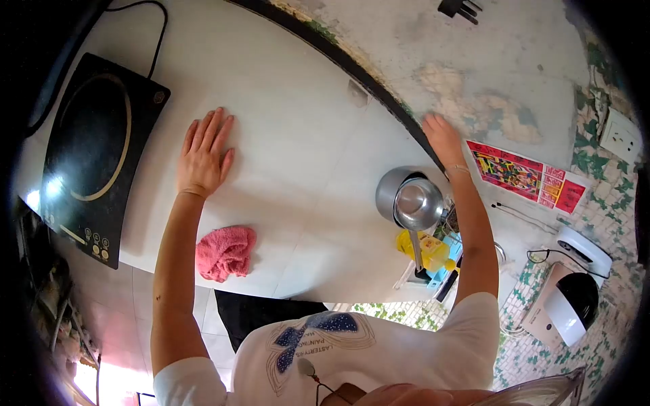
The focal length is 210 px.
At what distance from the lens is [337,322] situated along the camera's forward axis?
26.8 centimetres

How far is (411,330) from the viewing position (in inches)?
9.26

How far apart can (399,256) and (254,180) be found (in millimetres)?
818

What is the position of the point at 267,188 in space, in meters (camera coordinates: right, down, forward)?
(-0.135, -0.056, 0.410)

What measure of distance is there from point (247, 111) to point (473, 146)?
527 mm

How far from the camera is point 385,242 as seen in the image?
80.8cm

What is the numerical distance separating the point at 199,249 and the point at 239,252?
8.7cm

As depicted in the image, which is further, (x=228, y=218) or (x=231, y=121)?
(x=228, y=218)

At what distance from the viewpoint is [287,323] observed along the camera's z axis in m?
0.366

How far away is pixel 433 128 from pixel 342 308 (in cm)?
181.8

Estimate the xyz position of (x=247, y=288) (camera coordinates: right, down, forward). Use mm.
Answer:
(-216, 183, 470)

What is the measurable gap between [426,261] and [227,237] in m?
0.547

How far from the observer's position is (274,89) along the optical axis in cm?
33.9

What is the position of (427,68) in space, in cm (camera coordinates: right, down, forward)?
(16.1, -25.2, 26.6)

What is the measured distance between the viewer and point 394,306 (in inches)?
58.22

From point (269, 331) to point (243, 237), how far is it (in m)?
0.192

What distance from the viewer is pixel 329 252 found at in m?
0.569

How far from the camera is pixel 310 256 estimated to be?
536 millimetres

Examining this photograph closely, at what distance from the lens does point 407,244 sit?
2.208 feet
